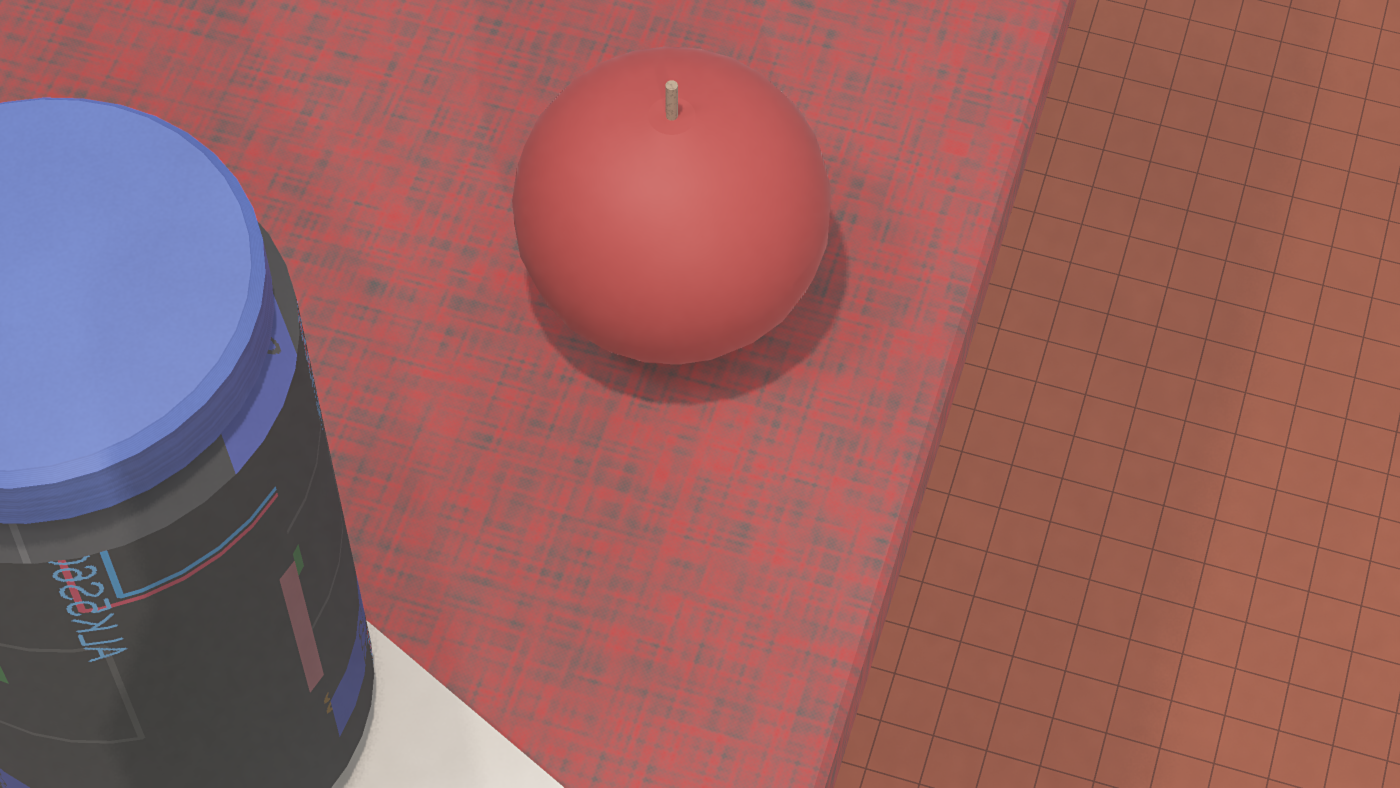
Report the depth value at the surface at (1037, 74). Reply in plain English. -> 0.644 metres from the camera.
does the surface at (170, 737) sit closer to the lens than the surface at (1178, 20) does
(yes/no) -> yes
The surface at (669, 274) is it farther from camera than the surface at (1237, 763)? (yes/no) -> no
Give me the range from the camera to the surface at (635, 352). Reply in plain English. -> Maybe 0.572 metres.
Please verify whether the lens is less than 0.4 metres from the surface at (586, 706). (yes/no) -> no
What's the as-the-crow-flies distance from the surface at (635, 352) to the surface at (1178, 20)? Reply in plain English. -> They're about 0.947 metres apart.
